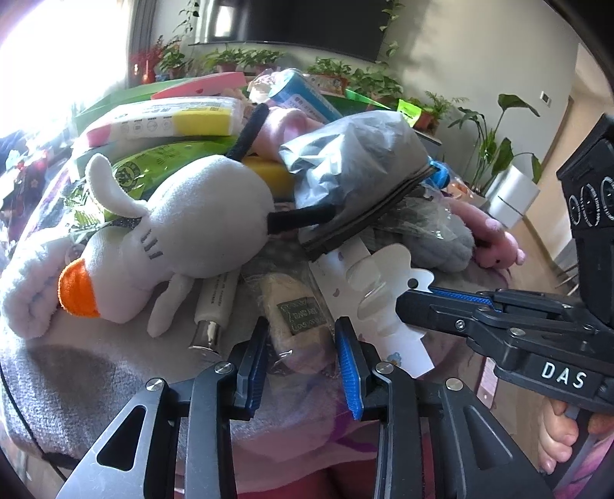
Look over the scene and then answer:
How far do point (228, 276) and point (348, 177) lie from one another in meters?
0.085

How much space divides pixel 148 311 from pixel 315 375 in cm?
9.7

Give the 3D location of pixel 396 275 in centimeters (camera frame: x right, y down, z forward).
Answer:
(5.5, 0.8, 13.6)

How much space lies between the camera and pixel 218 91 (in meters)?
0.196

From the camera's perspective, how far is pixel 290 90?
0.162 metres

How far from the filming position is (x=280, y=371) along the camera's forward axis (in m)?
0.108

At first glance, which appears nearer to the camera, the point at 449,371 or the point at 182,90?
the point at 449,371

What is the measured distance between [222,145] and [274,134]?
39mm

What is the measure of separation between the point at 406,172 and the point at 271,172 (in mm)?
100

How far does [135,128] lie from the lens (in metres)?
0.120

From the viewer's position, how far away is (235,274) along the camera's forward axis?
127mm

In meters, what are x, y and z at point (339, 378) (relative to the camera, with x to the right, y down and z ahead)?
(0.018, 0.061, 0.113)

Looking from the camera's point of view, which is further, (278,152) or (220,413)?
(278,152)

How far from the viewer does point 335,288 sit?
140 mm

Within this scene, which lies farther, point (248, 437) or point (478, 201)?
point (478, 201)

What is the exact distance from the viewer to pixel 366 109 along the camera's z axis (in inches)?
14.14

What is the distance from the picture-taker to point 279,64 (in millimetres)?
1311

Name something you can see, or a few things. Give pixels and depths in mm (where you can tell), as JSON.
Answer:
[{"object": "pink plush", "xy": [494, 237], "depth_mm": 181}, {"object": "white plush duck", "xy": [173, 230], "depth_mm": 88}, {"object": "silver-capped tube", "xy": [213, 306], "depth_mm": 112}, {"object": "grey blanket", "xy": [95, 384]}]
